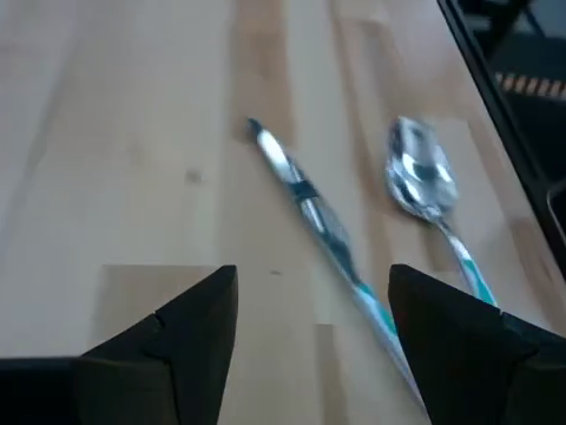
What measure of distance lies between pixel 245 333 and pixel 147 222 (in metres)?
0.07

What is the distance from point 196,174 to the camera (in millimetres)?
197

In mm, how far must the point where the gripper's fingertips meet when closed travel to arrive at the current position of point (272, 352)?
62

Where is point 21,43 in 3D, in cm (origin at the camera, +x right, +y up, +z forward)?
(-15.4, 10.0, 22.2)

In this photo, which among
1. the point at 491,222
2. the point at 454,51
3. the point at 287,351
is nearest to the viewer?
the point at 287,351

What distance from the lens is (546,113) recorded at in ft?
0.94

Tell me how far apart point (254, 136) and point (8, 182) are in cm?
12.3

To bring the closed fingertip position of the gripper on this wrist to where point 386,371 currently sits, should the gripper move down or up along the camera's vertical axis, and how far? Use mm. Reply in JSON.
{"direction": "down", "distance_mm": 47}

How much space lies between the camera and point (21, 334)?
0.467ft

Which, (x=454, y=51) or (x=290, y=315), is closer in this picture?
(x=290, y=315)

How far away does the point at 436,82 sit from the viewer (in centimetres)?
28.2

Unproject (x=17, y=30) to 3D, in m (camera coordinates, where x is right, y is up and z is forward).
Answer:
(-0.160, 0.110, 0.227)

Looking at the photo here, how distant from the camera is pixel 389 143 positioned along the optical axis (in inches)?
8.82

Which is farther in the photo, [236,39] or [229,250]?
[236,39]

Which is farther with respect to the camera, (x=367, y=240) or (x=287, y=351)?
(x=367, y=240)

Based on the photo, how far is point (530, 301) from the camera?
0.638 ft

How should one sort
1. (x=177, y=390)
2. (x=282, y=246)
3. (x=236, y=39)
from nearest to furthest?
(x=177, y=390), (x=282, y=246), (x=236, y=39)

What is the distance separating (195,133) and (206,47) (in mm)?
77

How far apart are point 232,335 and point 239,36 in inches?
9.00

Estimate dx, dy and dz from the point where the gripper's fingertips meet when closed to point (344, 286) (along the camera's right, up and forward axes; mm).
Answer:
(20, -14, 70)

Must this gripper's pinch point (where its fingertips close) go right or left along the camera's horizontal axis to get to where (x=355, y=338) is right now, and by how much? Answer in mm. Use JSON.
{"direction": "right", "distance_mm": 23}

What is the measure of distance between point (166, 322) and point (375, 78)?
0.24 metres

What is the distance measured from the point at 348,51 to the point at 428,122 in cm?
8.0

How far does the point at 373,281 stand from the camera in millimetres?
184

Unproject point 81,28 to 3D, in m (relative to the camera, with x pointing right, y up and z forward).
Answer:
(-0.127, 0.116, 0.239)

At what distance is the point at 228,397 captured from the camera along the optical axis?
0.476 ft

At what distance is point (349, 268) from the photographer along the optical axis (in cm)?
18.2
